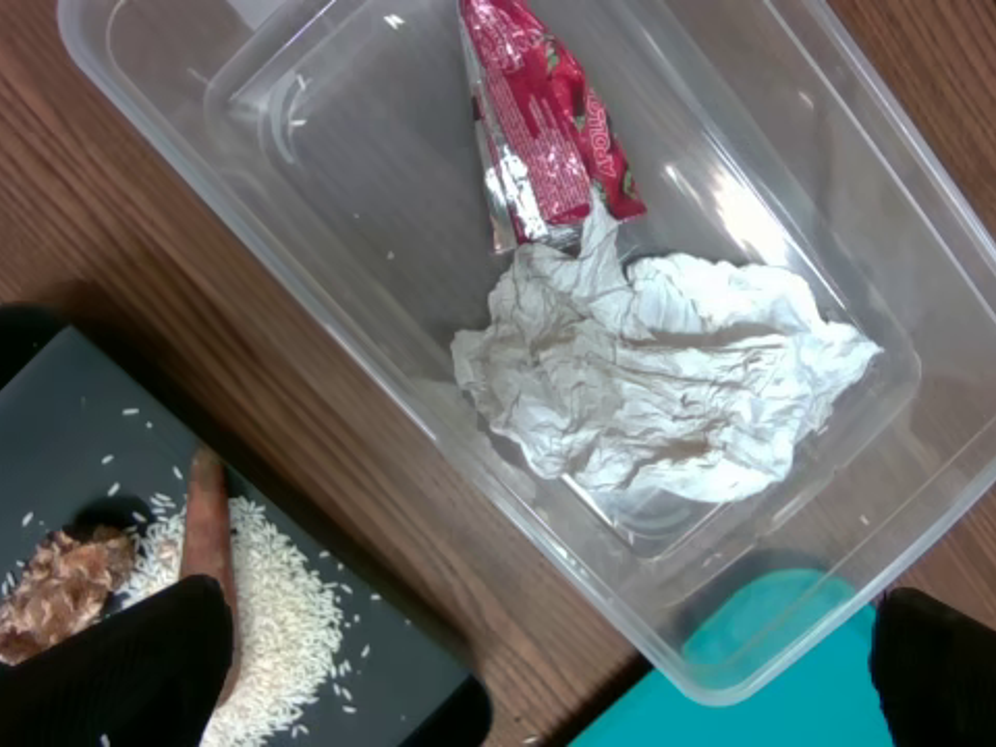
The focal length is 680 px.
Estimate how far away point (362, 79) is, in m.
0.291
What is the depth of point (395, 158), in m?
0.298
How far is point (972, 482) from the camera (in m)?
0.244
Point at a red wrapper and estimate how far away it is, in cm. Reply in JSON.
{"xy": [555, 156], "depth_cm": 27.2}
